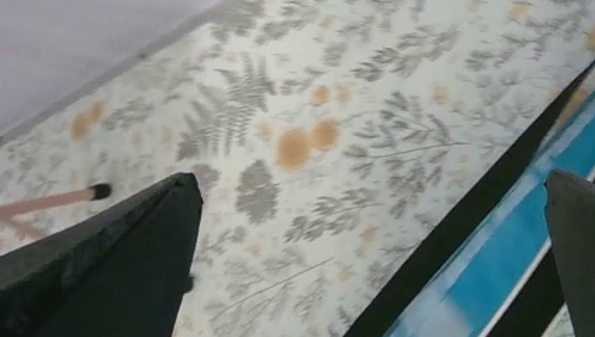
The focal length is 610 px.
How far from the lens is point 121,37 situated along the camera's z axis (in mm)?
740

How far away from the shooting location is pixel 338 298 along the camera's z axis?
522 millimetres

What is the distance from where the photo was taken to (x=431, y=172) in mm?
473

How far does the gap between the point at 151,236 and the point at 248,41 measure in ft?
1.751

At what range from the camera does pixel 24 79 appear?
0.818 meters

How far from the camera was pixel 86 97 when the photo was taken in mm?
840

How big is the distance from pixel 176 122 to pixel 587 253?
61.8 centimetres

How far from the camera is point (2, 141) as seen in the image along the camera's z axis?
0.989m

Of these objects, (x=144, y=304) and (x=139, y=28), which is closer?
(x=144, y=304)

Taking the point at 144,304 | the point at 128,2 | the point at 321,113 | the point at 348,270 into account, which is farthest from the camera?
the point at 128,2

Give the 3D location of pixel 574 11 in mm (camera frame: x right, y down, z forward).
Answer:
(197, -111, 405)

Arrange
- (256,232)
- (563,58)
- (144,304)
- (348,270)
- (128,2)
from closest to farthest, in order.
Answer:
1. (144,304)
2. (563,58)
3. (348,270)
4. (256,232)
5. (128,2)

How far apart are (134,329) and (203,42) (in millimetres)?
597

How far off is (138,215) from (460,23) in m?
0.403

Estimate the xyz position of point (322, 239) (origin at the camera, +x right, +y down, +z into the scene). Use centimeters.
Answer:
(2.4, 6.1, 54.0)

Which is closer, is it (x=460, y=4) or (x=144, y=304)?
(x=144, y=304)

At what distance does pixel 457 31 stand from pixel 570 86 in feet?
0.344

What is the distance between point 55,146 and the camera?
87.5 cm

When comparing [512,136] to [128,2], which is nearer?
[512,136]

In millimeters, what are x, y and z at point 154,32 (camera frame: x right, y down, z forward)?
(-168, -161, 732)

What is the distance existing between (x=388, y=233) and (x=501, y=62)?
16.3 cm

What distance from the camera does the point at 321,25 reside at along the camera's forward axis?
0.568m

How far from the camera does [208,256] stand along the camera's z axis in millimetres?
638
